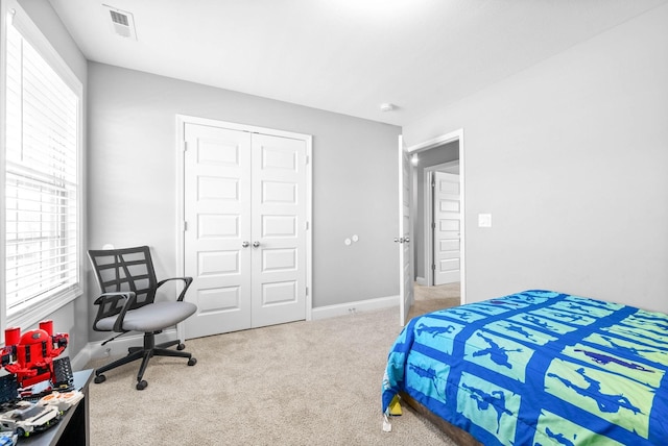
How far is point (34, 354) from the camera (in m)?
1.028
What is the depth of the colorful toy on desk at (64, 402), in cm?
100.1
